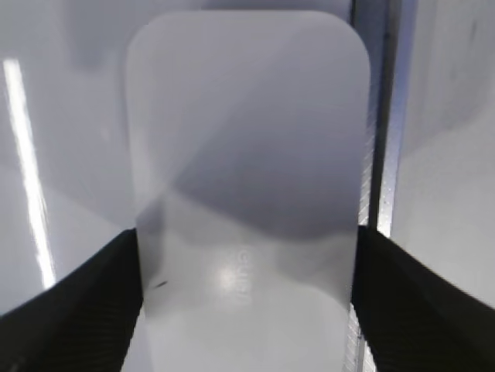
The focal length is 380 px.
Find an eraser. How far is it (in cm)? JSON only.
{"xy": [247, 171], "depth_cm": 9.8}
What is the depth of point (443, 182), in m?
0.138
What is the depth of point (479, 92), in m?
0.126
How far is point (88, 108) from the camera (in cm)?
12.6
